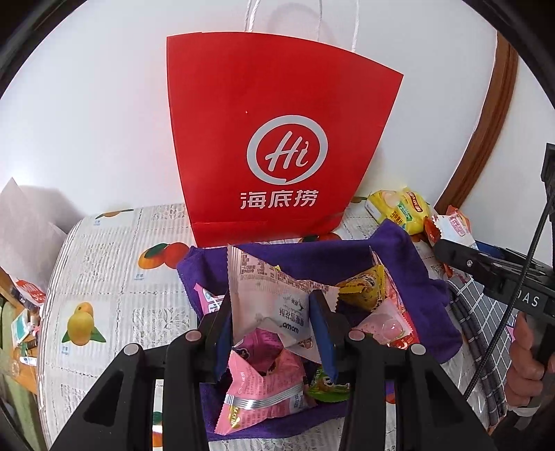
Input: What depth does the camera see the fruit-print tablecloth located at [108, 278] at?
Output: approximately 23.7 centimeters
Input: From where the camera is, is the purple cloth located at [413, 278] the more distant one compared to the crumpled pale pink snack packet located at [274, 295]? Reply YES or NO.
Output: YES
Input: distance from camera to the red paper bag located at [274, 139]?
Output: approximately 18.5 centimeters
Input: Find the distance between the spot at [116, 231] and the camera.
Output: approximately 29.5 centimeters
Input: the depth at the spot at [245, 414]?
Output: approximately 12.6 centimeters
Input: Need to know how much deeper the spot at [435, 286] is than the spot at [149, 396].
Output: approximately 20.1 centimeters
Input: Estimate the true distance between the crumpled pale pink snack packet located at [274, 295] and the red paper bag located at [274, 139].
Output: approximately 14.6 centimeters
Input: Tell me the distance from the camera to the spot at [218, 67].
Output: approximately 11.9 centimeters
